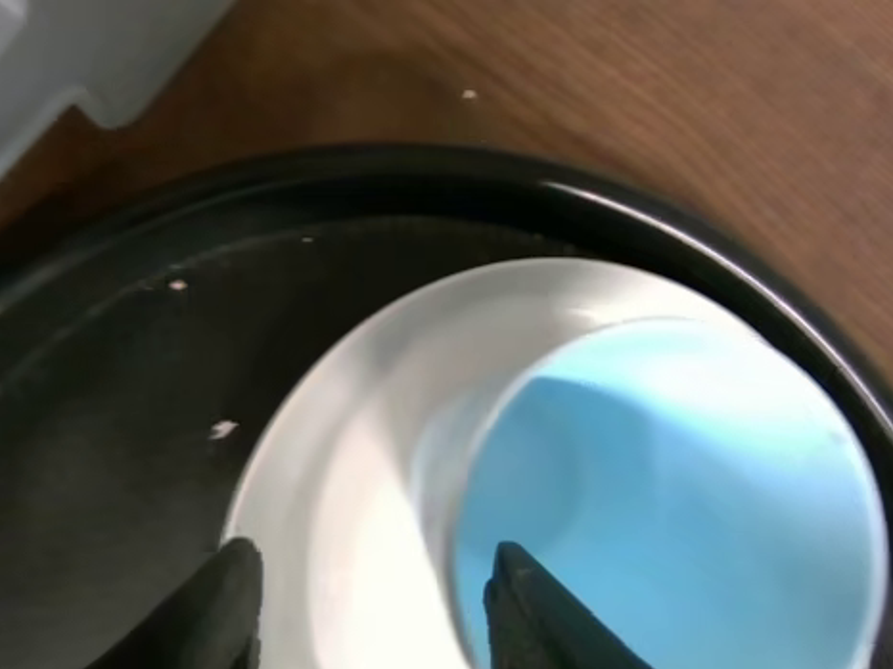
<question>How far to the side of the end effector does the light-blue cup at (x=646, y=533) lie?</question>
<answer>63 mm right to line up with the light-blue cup at (x=646, y=533).</answer>
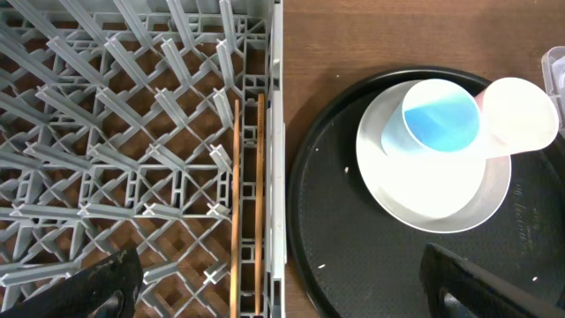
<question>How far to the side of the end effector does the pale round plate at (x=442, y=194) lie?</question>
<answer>192 mm right to line up with the pale round plate at (x=442, y=194).</answer>
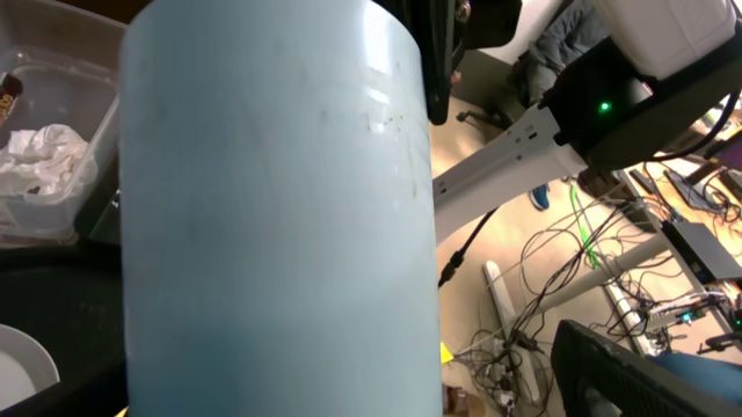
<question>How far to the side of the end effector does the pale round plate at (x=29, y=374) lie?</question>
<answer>325 mm left to line up with the pale round plate at (x=29, y=374).</answer>
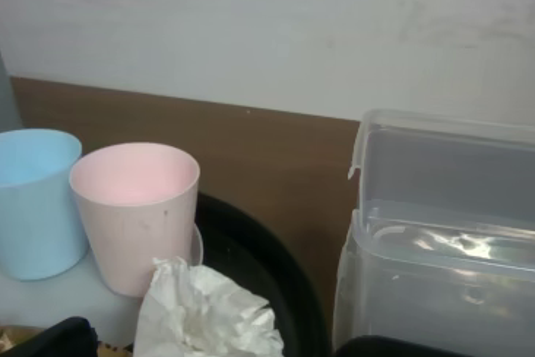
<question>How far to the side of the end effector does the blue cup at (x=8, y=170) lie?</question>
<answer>216 mm left to line up with the blue cup at (x=8, y=170).</answer>
